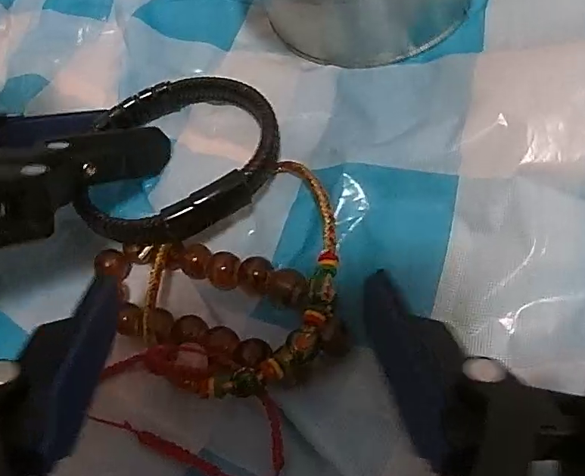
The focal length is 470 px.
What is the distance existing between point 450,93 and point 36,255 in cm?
16.3

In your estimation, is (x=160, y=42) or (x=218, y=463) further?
(x=160, y=42)

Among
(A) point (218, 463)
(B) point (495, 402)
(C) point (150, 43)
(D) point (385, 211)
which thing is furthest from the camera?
(C) point (150, 43)

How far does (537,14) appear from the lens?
0.475 ft

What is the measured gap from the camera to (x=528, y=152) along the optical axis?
12.4cm

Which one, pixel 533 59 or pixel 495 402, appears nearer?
pixel 495 402

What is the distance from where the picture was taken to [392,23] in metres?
0.154

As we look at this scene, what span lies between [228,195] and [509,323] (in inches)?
3.72

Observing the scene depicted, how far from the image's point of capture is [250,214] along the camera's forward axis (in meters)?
0.160

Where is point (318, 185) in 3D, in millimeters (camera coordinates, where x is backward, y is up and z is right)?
(-153, 17, 9)

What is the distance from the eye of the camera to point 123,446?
0.409ft

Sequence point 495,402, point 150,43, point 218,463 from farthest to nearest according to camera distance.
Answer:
point 150,43
point 218,463
point 495,402

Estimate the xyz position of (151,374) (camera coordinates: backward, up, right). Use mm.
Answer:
(-135, -43, -42)

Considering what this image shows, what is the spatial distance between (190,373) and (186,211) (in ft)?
0.167

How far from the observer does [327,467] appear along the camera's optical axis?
0.367ft

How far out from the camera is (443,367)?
8.3cm

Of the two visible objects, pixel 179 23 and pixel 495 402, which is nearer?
pixel 495 402

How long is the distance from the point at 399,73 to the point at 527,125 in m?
0.056

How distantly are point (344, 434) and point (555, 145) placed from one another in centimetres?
10.0

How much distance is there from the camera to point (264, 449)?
11.8 cm

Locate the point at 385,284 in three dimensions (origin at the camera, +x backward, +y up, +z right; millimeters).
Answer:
(-111, -12, 22)

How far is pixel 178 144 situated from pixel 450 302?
11.7 centimetres

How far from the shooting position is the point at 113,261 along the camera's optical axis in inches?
6.05
